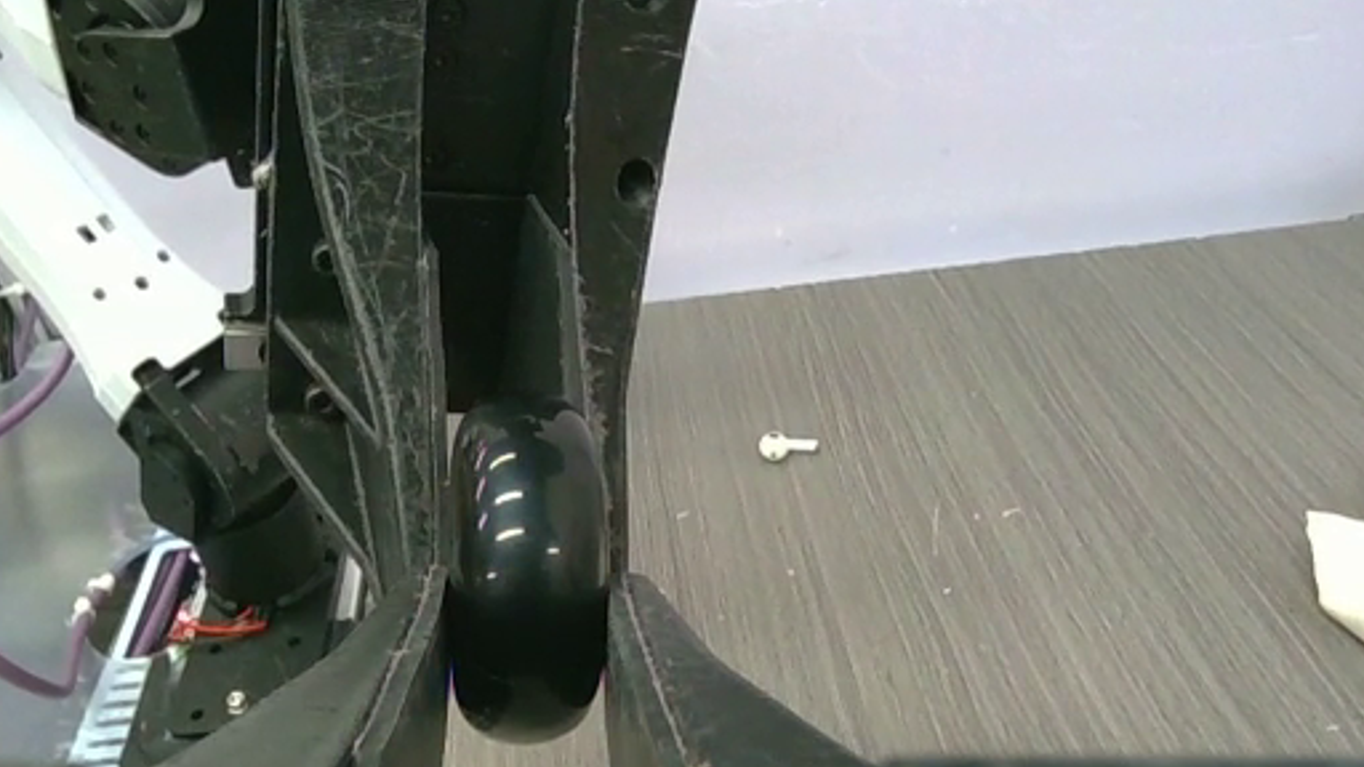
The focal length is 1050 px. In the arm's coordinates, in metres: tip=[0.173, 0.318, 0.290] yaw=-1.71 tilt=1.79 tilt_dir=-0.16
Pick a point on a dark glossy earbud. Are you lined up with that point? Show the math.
Dark glossy earbud: pixel (531, 581)
Going straight down, the gripper lands at: (527, 592)
Gap right in the image ≈ 0.003 m
Gap up in the image ≈ -0.015 m
Image right, in the arm's axes = (cos(yaw), sin(yaw)) = (cos(-1.71), sin(-1.71)) = (-0.139, -0.990)
Image up, in the arm's axes = (-sin(yaw), cos(yaw)) = (0.990, -0.139)
Move = gap right · image right + gap up · image up = 0.003 · (-0.139, -0.990) + (-0.015) · (0.990, -0.139) = (-0.015, -0.001) m
Goal = tip + move = (0.173, 0.318) + (-0.015, -0.001) = (0.158, 0.317) m
Distance to move = √((-0.015)² + (-0.001)²) = 0.015 m
Lined up (within 0.02 m)? 0.015 < 0.02, so yes
